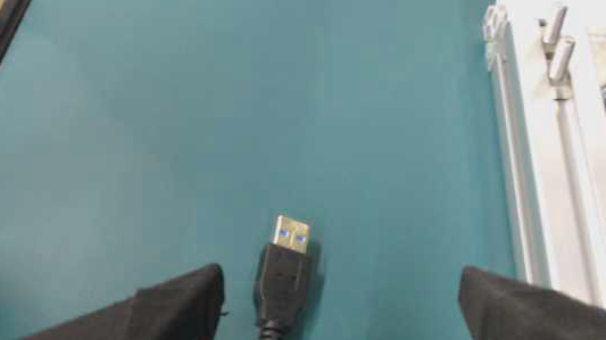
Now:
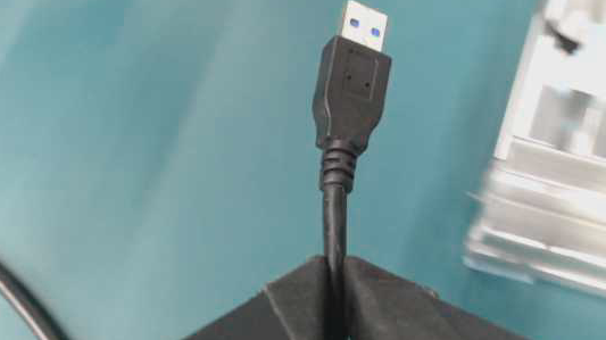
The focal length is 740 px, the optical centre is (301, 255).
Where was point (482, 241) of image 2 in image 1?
out of view
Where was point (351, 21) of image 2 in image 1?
moved
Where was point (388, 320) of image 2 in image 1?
on the gripper
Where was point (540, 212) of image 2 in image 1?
out of view
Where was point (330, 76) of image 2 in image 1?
moved
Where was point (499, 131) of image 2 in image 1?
out of view
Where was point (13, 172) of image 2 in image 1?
out of view
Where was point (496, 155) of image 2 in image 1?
out of view
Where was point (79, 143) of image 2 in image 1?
out of view
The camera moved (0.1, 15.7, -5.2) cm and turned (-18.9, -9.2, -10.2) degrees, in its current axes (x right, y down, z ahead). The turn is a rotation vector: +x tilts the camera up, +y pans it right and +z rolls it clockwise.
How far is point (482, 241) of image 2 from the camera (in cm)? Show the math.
In image 1: out of view, so can't triangulate
Estimated depth ≈ 21.0 cm
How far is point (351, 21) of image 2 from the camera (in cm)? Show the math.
In image 1: it moved, so can't triangulate
Estimated depth ≈ 16.8 cm
